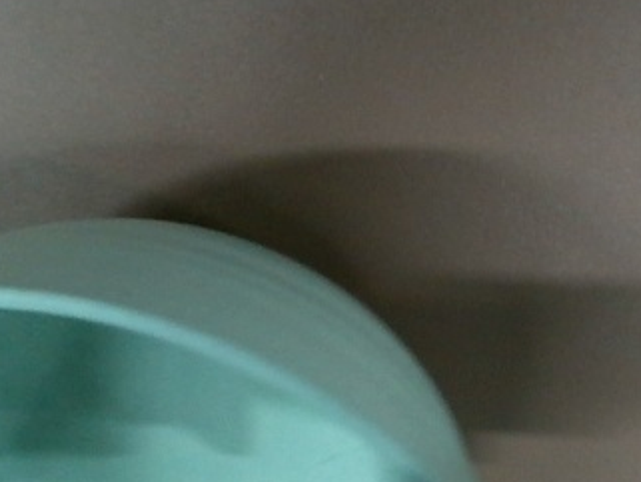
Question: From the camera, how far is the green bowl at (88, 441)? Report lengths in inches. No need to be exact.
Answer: Approximately 7 in.

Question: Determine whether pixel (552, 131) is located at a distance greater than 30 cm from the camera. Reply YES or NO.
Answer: NO.

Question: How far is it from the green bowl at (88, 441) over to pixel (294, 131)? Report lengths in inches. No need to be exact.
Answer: Approximately 3 in.

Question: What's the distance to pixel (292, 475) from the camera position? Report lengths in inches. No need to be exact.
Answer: Approximately 7 in.

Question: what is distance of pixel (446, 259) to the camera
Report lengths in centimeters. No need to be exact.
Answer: Approximately 16 cm.

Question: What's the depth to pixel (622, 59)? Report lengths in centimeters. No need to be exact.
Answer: Approximately 13 cm.

